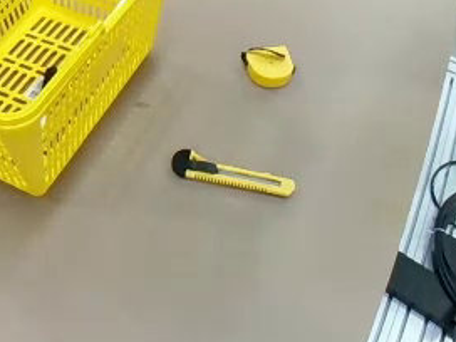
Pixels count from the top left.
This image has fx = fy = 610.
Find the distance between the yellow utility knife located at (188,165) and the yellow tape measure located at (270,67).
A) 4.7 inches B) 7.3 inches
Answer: B)
